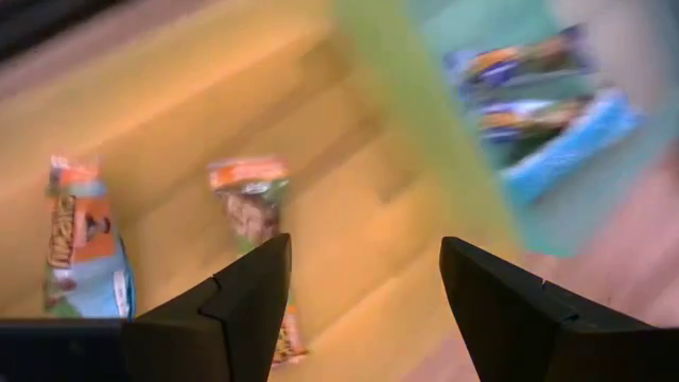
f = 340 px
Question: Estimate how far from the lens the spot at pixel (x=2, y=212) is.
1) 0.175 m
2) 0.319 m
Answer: 1

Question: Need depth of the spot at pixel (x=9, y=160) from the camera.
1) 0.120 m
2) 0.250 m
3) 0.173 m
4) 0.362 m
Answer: 3

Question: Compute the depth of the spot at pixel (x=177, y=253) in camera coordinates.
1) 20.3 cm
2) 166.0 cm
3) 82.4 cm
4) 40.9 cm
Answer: 1

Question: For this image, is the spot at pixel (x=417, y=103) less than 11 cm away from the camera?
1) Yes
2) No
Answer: 2

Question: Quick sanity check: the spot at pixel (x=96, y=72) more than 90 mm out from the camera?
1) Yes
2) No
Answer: 1

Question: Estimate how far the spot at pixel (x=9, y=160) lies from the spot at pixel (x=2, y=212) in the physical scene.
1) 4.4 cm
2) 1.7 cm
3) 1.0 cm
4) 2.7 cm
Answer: 4

